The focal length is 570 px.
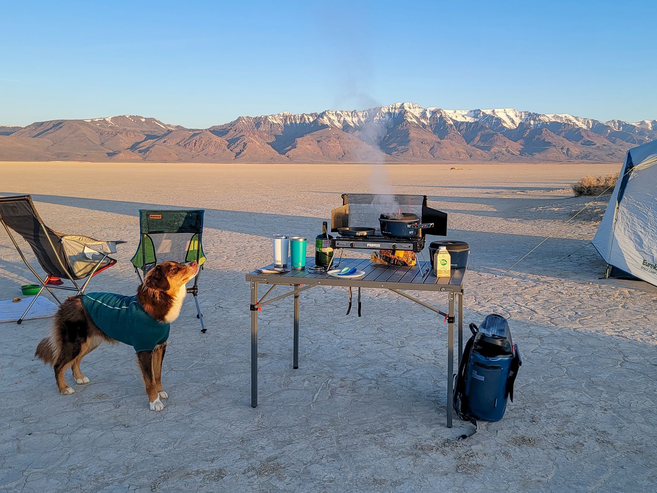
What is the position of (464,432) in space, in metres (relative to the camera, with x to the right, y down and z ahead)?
(0.87, 1.19, 3.66)

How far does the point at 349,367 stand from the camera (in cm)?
473

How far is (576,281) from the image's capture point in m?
7.96

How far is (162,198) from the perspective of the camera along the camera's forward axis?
914 inches

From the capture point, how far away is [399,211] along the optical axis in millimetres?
4460

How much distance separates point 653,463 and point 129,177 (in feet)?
150

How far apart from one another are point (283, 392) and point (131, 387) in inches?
45.7

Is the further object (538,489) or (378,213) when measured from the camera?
(378,213)

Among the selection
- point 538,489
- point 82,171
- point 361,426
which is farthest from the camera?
point 82,171

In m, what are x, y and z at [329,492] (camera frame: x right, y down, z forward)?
(0.01, 1.29, 2.98)

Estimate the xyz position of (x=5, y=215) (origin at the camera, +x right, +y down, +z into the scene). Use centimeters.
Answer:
(-329, -32, 577)

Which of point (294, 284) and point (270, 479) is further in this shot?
point (294, 284)

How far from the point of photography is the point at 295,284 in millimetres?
3911

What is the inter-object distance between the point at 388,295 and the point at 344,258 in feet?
8.50

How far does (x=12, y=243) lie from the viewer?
34.6ft

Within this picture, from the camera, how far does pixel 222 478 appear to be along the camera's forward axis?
3.09 metres

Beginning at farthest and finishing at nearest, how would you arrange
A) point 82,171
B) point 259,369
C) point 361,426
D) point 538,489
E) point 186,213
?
point 82,171 > point 186,213 > point 259,369 > point 361,426 > point 538,489

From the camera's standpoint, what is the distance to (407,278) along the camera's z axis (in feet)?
12.5

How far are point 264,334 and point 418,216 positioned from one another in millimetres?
1945

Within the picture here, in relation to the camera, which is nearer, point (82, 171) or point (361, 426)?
point (361, 426)

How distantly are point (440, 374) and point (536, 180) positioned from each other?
4194 centimetres

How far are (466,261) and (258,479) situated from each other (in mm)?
2116

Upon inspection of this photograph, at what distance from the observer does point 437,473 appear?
317 centimetres
